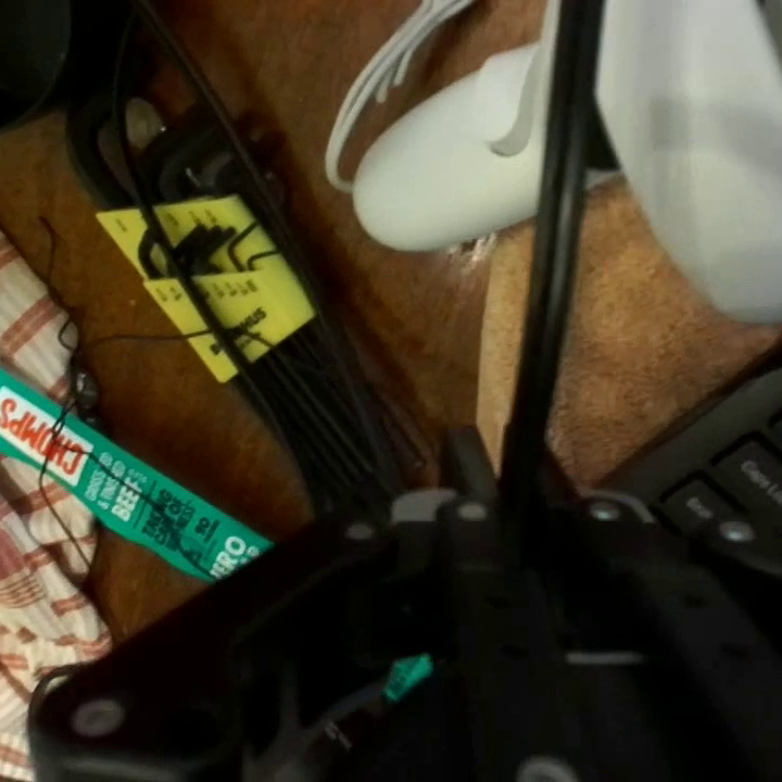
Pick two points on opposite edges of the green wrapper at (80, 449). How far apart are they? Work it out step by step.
True size: about 2.7 cm
Edges: (58, 483), (94, 429)
Apparent size = sqrt((94 - 58)^2 + (483 - 429)^2) = 65 px
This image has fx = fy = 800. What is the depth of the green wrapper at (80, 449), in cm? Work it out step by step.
Depth = focal length * true size / apparent size = 800 * 2.7 / 65 = 33.2 cm
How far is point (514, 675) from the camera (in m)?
0.083
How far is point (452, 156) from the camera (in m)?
0.209
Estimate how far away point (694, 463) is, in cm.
22.3
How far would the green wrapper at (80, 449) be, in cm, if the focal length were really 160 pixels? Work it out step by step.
Depth = focal length * true size / apparent size = 160 * 2.7 / 65 = 6.6 cm
